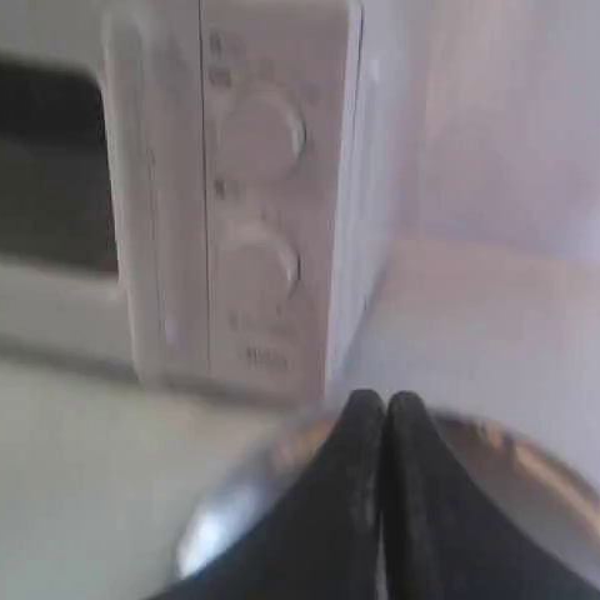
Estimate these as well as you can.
- How far to the side of the end effector does the silver tray near (559,511) lie?
- 108 millimetres to the right
- Compute the distance along the gripper's forward axis from the finger tips to the silver tray near (559,511).
- 197 millimetres
- In the camera on the hand, the silver tray near (559,511) is how much up or down from the gripper center line?
- 191 millimetres down
